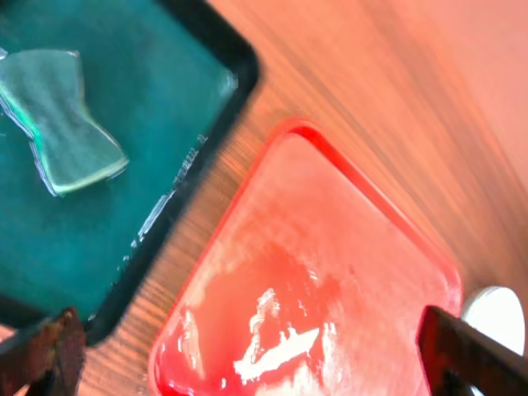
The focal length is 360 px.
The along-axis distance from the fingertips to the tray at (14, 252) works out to 13.2 centimeters.
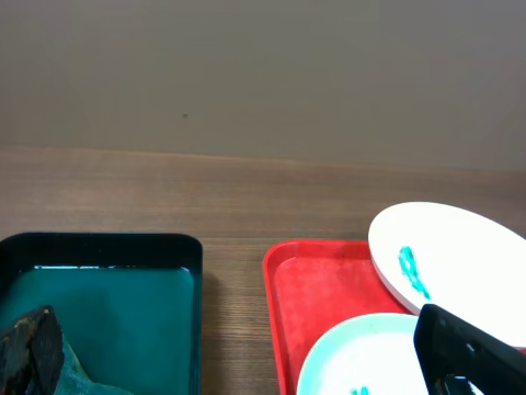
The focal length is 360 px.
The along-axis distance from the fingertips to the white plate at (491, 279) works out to 22.2 centimeters.
